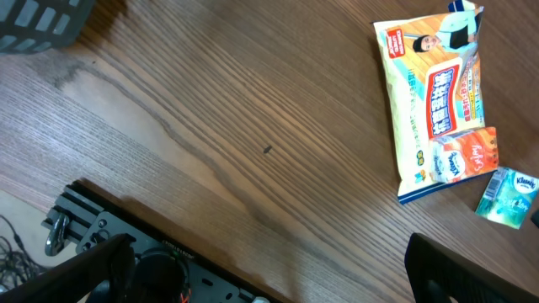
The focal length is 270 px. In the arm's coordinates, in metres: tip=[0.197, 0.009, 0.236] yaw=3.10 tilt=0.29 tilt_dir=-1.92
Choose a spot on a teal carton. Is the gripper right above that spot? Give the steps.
Teal carton: pixel (509, 194)
Where the gripper would land: (251, 142)
Gap right in the image ≈ 0.344 m
Gap up in the image ≈ -0.066 m
Image right, in the arm's axes = (cos(yaw), sin(yaw)) = (cos(3.10), sin(3.10)) = (-0.999, 0.042)
Image up, in the arm's axes = (-sin(yaw), cos(yaw)) = (-0.042, -0.999)
Move = gap right * image right + gap up * image up = 0.344 * (-0.999, 0.042) + (-0.066) * (-0.042, -0.999) = (-0.341, 0.080) m
Target = tip + move = (0.197, 0.009) + (-0.341, 0.080) = (-0.144, 0.089) m
Distance to move = sqrt((-0.341)^2 + 0.080^2) = 0.350 m
Lined up (within 0.02 m)? 0.350 >= 0.02, so no
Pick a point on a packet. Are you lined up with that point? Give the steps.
Packet: pixel (427, 45)
Where the gripper would land: (251, 142)
Gap right in the image ≈ 0.185 m
Gap up in the image ≈ 0.113 m
Image right, in the arm's axes = (cos(yaw), sin(yaw)) = (cos(3.10), sin(3.10)) = (-0.999, 0.042)
Image up, in the arm's axes = (-sin(yaw), cos(yaw)) = (-0.042, -0.999)
Move = gap right * image right + gap up * image up = 0.185 * (-0.999, 0.042) + 0.113 * (-0.042, -0.999) = (-0.190, -0.105) m
Target = tip + move = (0.197, 0.009) + (-0.190, -0.105) = (0.007, -0.096) m
Distance to move = sqrt((-0.190)^2 + (-0.105)^2) = 0.217 m
Lined up (within 0.02 m)? 0.217 >= 0.02, so no
